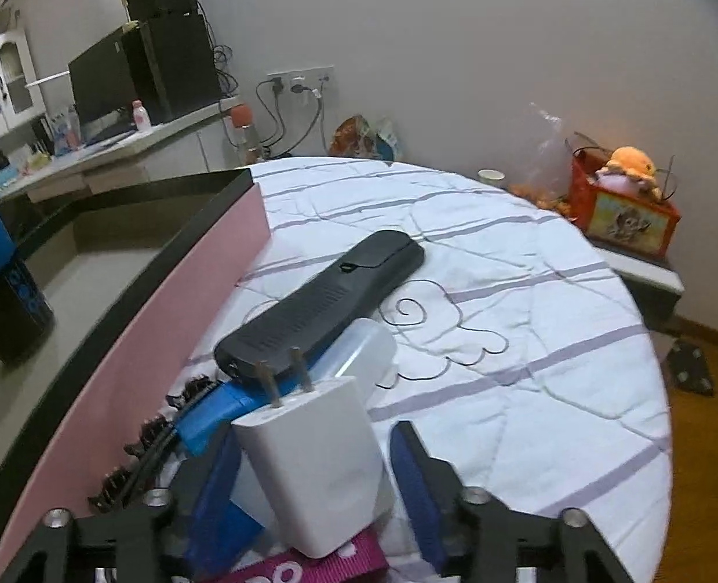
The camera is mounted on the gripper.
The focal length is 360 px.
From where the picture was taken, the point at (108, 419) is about 12 cm away.
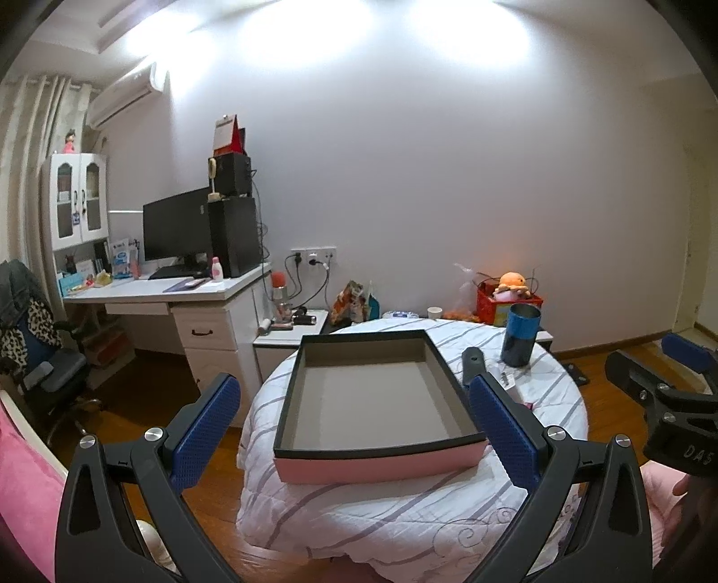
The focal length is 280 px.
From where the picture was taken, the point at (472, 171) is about 124 cm away.
